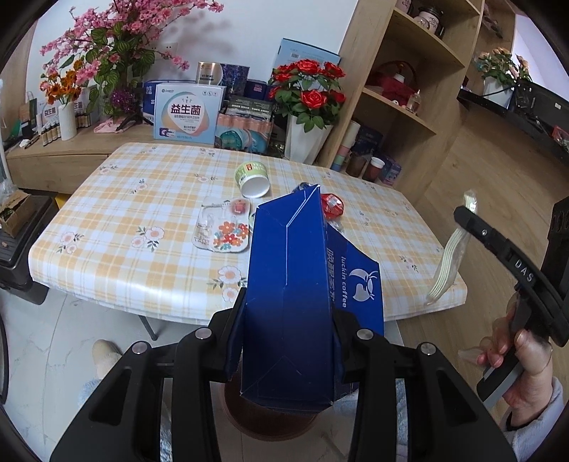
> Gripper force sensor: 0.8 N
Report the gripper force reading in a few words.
0.8 N
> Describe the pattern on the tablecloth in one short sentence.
It has a pale checked pattern with flowers on it.
> Which has more distance from the camera: the blue Luckin Coffee paper bag at (x=292, y=295) or the table at (x=117, y=209)?
The table, by depth.
> Is the spot at (x=251, y=178) nearer than 0.73 m to the camera or not? Write 1 for yes and 0 for no.
1
> Given the flowered wrapper at (x=223, y=231) and point (x=334, y=376), return the one farther from the camera.
The flowered wrapper at (x=223, y=231) is further.
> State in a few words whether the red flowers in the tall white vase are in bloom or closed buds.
In bloom
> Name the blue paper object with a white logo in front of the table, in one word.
Bag
> Please report the distance between the lens and point (x=292, y=223).
That's 0.124 m.
